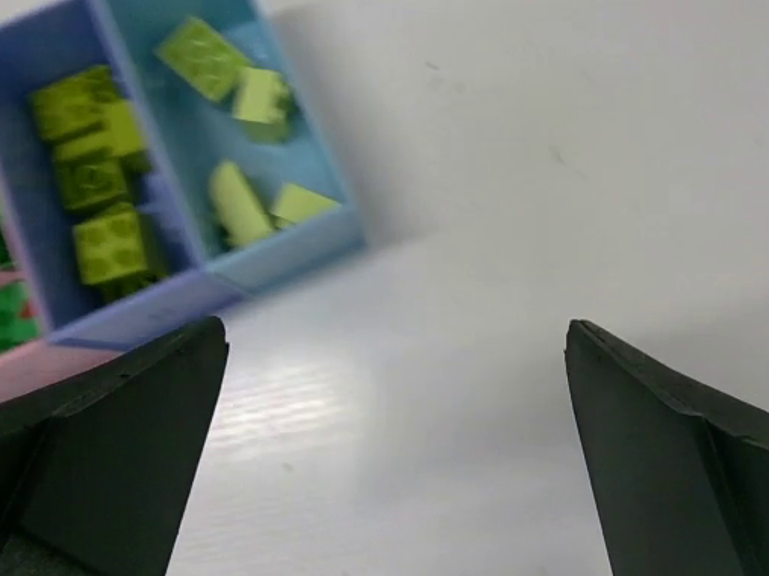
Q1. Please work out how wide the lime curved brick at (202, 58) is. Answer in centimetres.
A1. 3.4

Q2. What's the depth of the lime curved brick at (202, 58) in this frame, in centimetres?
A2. 34.1

